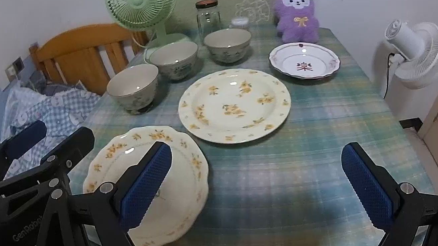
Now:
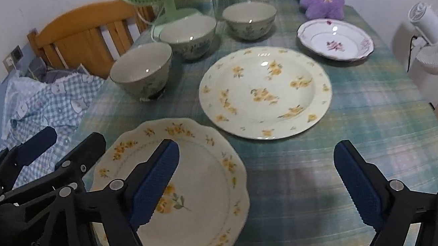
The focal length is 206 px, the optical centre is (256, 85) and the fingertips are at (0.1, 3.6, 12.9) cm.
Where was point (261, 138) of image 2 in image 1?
[224, 142]
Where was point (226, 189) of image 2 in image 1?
[193, 182]
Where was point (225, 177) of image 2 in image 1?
[193, 172]
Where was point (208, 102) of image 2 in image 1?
[184, 114]
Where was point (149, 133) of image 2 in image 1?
[136, 138]
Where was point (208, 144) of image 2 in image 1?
[181, 146]
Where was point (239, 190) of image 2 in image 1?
[202, 182]
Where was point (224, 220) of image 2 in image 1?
[189, 205]
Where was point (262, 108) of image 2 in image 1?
[230, 120]
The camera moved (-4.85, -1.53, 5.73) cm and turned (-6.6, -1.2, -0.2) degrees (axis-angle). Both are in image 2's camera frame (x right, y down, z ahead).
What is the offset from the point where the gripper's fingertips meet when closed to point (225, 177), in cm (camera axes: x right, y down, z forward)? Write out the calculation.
In image 1: (193, 172)
Lens distortion: too large to triangulate
Depth by eye ≈ 22.7 cm
Right of the camera ≈ -3.7 cm
Down from the camera ≈ 11.0 cm
Offset = (right, down, depth) - fingertips = (-3.7, 11.0, 22.7) - (0.1, 3.6, 12.9) = (-3.8, 7.4, 9.8) cm
Between the fingers? no
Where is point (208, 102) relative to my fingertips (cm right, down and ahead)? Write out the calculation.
In image 1: (184, 114)
Lens distortion: too large to triangulate
Depth by eye ≈ 29.5 cm
Right of the camera = (x - centre x) × depth / focal length = (208 - 256) × 29.5 / 206 = -6.9 cm
Down from the camera = (y - centre y) × depth / focal length = (102 - 85) × 29.5 / 206 = 2.4 cm
Offset = (right, down, depth) - fingertips = (-6.9, 2.4, 29.5) - (0.1, 3.6, 12.9) = (-7.0, -1.2, 16.6) cm
Between the fingers? no
